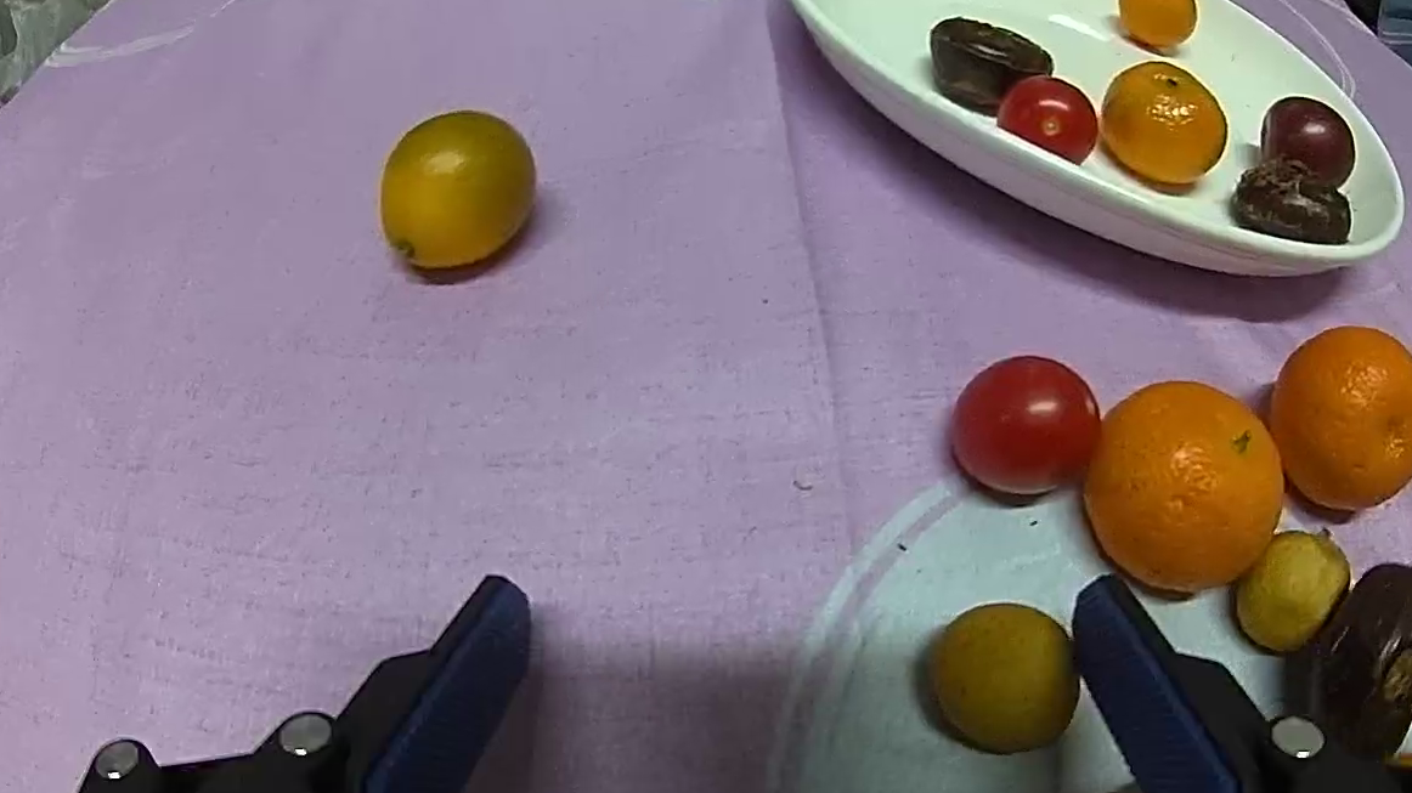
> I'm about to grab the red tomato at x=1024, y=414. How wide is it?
Approx. 2.9 centimetres.
